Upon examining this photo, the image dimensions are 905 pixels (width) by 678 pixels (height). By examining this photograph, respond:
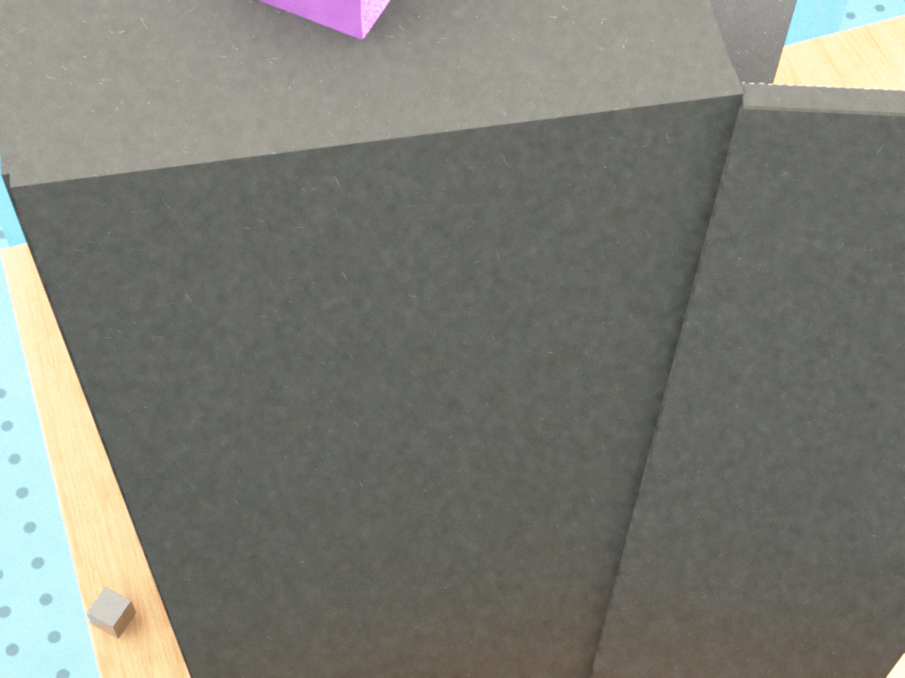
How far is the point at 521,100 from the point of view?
0.638 meters

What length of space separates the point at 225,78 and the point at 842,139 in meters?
0.256

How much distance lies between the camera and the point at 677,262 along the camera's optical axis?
2.434 ft

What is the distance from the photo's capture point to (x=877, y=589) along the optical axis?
1.048 meters

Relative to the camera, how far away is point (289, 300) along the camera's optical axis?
712mm

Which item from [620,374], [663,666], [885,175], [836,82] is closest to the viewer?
[885,175]

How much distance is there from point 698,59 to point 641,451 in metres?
0.315

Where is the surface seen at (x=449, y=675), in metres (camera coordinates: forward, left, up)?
(1.179, 0.002, -0.253)

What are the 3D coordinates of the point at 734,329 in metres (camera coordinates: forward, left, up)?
(0.782, -0.140, 0.005)

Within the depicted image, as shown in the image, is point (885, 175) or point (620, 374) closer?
point (885, 175)

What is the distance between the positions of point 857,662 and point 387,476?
1.545 ft

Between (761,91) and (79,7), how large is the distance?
28.6 centimetres

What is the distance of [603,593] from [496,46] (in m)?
0.536

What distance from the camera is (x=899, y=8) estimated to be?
8.651 feet

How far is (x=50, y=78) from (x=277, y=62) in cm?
9.2

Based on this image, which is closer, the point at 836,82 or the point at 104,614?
the point at 104,614

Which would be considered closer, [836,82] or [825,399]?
[825,399]

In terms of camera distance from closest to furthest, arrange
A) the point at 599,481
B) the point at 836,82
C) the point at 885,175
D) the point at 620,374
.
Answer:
1. the point at 885,175
2. the point at 620,374
3. the point at 599,481
4. the point at 836,82

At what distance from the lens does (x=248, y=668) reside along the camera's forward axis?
1.094m

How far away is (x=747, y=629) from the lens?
1119 millimetres

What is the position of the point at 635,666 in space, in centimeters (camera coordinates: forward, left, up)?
(119.4, -13.9, -24.9)

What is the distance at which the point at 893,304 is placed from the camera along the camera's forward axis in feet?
2.478

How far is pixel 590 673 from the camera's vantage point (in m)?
1.231
